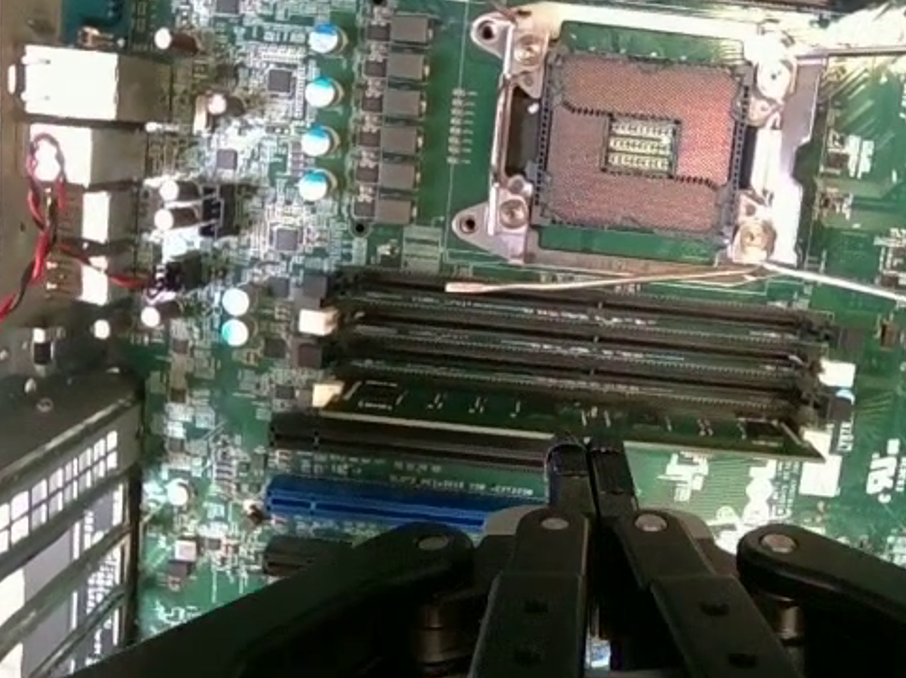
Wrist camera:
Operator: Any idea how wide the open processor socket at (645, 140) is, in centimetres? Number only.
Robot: 8.4
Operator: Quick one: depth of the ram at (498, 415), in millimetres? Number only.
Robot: 205
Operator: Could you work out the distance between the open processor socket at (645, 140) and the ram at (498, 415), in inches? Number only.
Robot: 3.5
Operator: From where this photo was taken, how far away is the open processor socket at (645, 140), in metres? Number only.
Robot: 0.215
